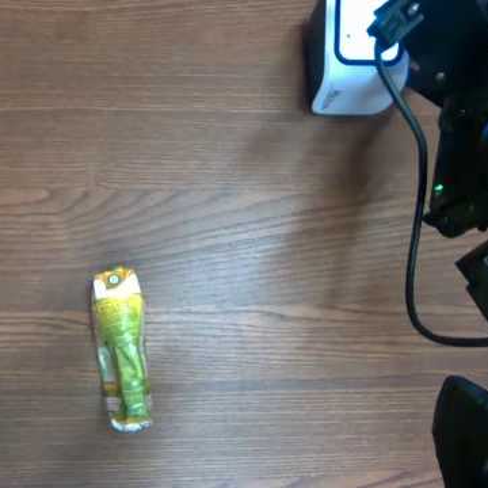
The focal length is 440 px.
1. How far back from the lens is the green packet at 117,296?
0.377m
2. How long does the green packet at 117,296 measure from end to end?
0.140m
